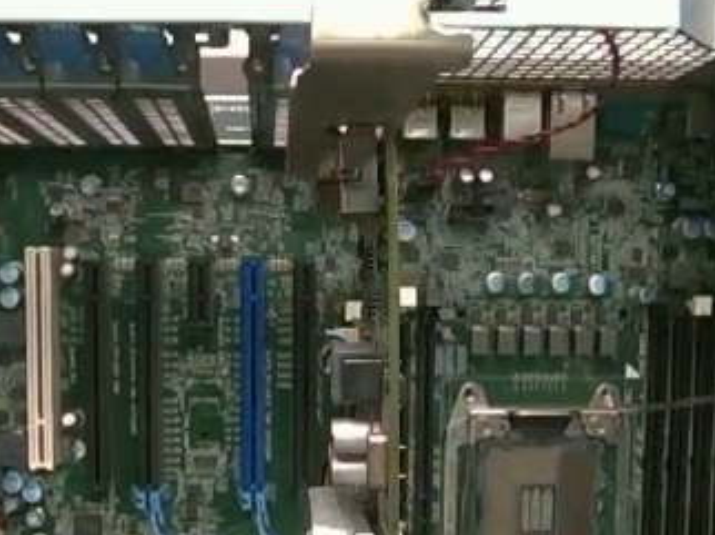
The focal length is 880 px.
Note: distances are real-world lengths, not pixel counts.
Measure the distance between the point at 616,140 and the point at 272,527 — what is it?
0.676ft

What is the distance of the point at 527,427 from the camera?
13.82 inches

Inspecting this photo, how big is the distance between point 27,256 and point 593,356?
0.225 m

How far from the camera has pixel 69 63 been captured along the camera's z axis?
227 mm

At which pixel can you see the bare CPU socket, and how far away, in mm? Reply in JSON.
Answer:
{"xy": [538, 500], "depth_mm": 352}

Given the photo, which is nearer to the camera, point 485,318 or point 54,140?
point 54,140

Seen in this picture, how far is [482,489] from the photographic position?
0.349m

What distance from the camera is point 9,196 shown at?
1.100 feet

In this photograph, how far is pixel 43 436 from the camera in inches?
12.65

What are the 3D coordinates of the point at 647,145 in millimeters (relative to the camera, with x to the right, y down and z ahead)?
(115, -48, 362)

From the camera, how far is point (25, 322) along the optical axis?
0.330 meters

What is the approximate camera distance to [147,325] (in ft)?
1.098

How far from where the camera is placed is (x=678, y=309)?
348 mm

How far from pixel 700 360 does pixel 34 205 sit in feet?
0.892

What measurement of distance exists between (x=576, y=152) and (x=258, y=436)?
0.160m

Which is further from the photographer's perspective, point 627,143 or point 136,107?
point 627,143

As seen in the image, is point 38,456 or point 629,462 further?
point 629,462

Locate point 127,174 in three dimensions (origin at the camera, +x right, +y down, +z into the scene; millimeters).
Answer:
(-90, -36, 341)

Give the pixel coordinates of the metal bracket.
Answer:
(358, 89)
